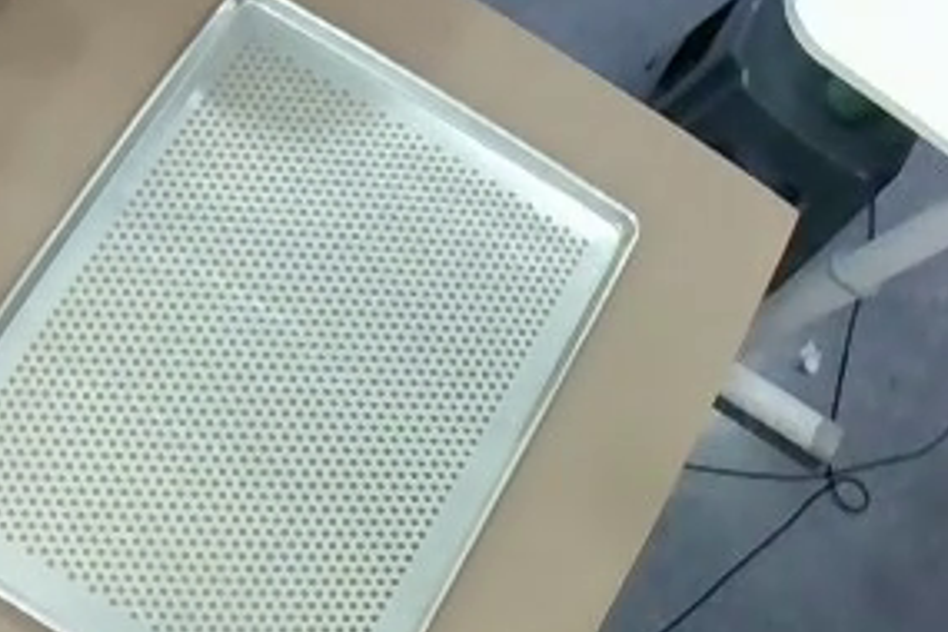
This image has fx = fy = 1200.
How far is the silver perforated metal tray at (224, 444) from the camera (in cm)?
72.0
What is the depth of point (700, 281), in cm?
77.3
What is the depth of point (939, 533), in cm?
173.6
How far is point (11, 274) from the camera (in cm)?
69.5
